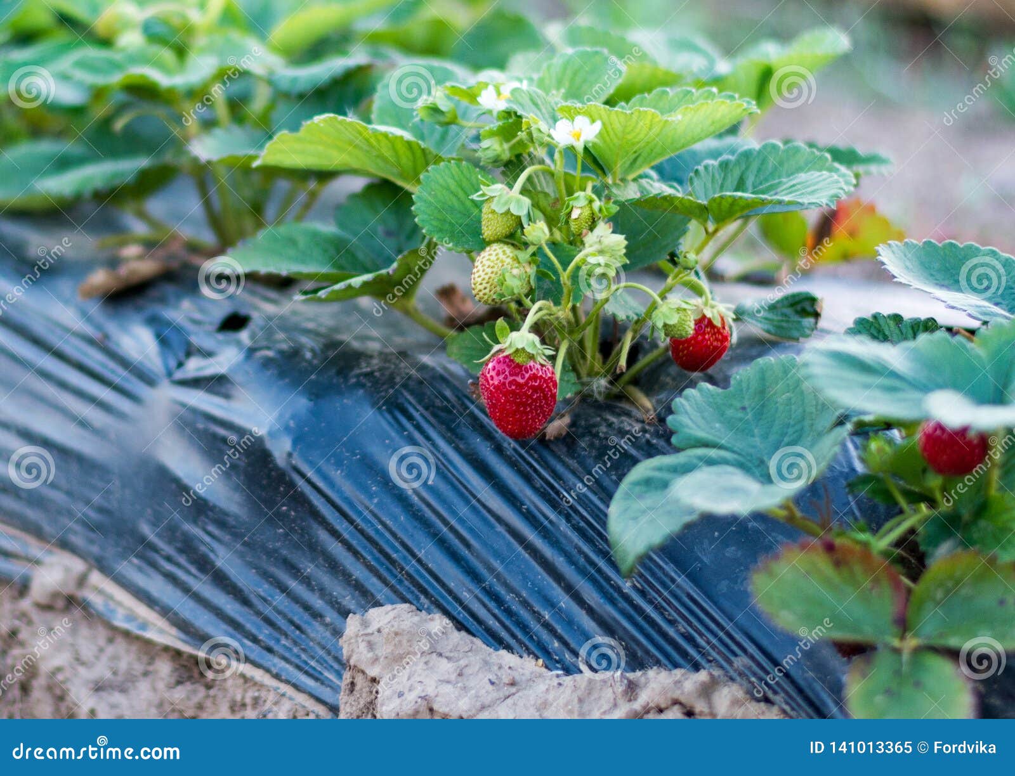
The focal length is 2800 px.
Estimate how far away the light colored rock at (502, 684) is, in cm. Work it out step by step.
Edges: (337, 712), (784, 712)
True size ~ 16.3 cm
Apparent size = 784 - 337 = 447 px
Distance = focal length * true size / apparent size = 2800 * 16.3 / 447 = 102.1 cm
